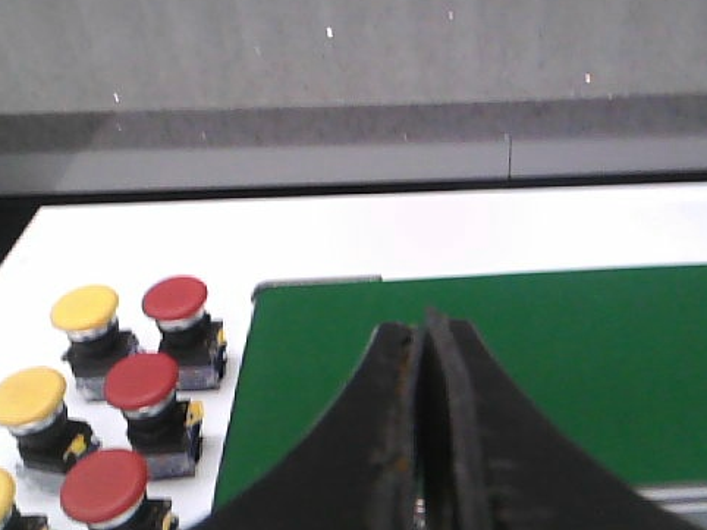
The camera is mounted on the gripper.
What does the red button at (106, 482) measure across? I need it in centimeters. Leave out the unit. -> 3.8
